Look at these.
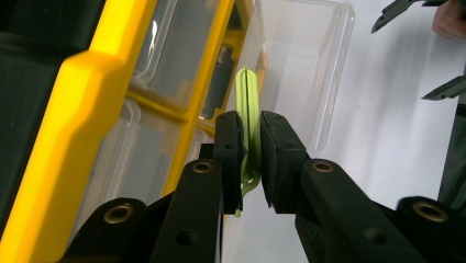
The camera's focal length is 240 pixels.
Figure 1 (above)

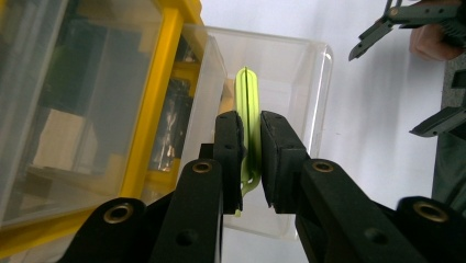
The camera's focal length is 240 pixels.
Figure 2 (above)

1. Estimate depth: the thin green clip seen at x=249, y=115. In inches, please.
3.9
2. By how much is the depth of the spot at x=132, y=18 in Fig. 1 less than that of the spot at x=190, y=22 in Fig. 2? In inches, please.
2.6
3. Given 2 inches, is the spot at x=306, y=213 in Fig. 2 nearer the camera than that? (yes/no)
No
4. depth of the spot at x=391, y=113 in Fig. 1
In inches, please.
13.6
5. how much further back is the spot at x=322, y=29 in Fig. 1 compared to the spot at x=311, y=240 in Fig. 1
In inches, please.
5.8
